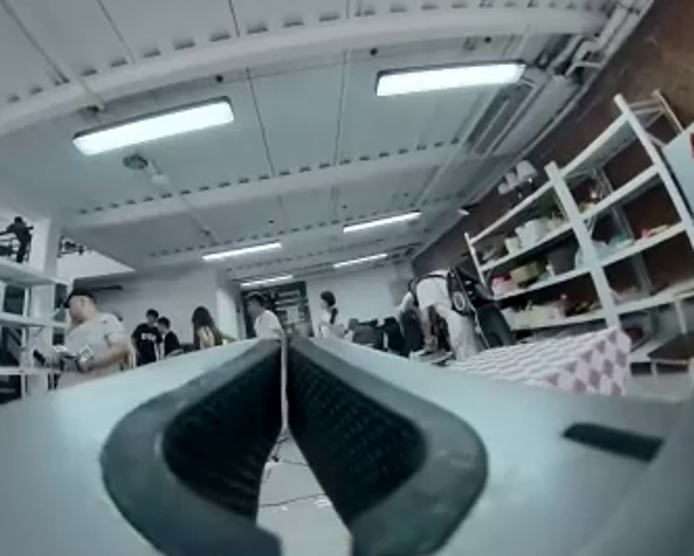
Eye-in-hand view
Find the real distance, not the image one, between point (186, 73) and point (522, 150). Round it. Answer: 403 centimetres
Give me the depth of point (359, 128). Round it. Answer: 287 centimetres
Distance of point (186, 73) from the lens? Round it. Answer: 146 centimetres
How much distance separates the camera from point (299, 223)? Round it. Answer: 480 centimetres
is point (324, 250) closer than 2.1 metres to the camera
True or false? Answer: False
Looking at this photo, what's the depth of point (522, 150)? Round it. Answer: 374 centimetres
